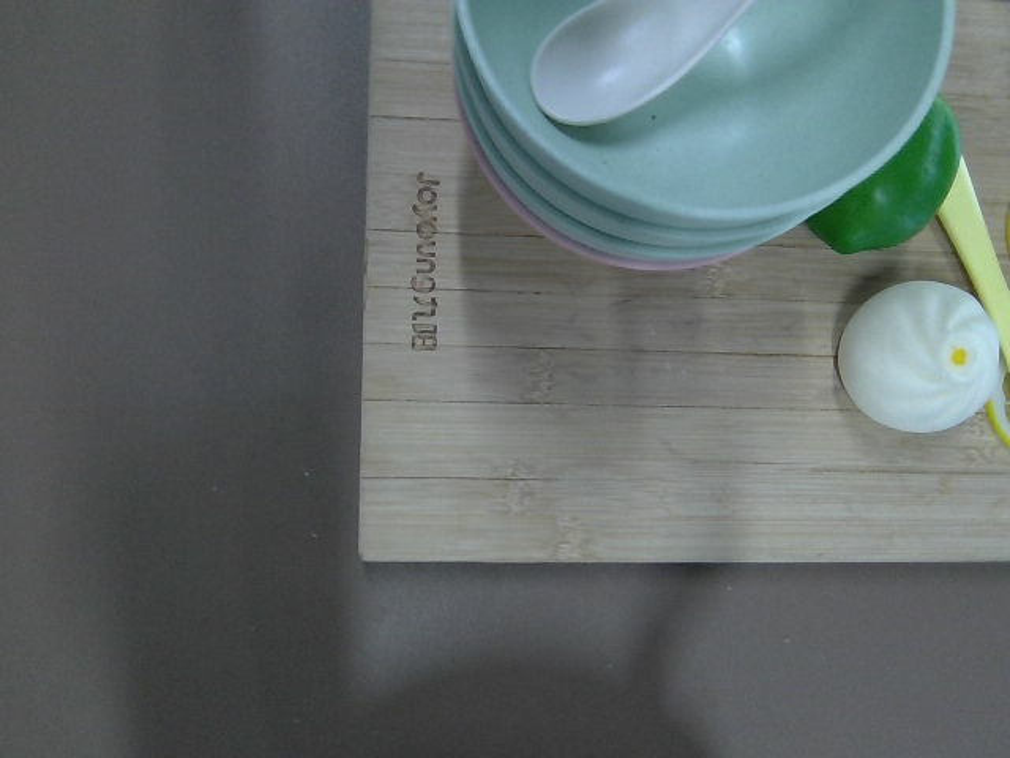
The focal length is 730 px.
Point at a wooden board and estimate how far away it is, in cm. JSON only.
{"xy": [632, 458], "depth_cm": 29.6}
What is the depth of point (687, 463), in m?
0.30
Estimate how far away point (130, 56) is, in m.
0.30
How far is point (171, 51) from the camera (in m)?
0.30
